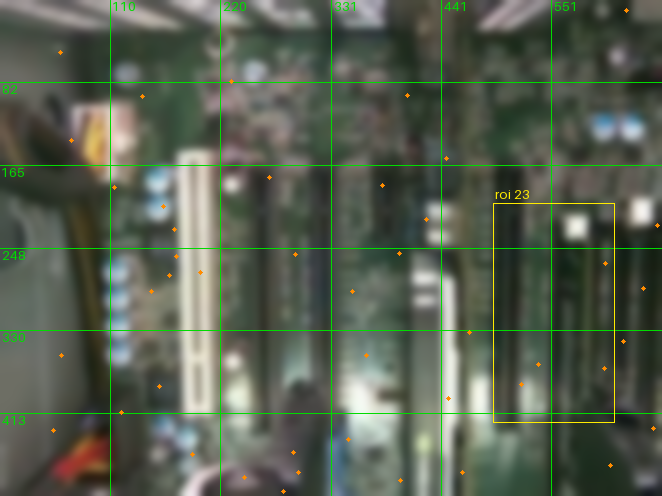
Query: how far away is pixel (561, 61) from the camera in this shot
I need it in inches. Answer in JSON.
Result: {"estimate_in": 9.7}
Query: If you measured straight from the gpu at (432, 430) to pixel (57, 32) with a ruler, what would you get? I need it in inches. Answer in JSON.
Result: {"estimate_in": 6.4}
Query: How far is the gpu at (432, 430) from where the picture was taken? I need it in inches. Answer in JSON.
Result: {"estimate_in": 7.8}
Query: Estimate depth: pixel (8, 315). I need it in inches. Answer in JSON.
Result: {"estimate_in": 8.8}
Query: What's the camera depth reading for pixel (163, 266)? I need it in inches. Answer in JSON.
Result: {"estimate_in": 10.5}
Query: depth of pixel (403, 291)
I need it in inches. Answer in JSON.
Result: {"estimate_in": 10.3}
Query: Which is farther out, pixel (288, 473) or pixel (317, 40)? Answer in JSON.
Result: {"estimate": "pixel (317, 40)"}
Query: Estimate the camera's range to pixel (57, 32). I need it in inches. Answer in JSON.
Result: {"estimate_in": 9.5}
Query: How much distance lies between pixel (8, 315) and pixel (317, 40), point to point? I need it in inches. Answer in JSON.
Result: {"estimate_in": 4.8}
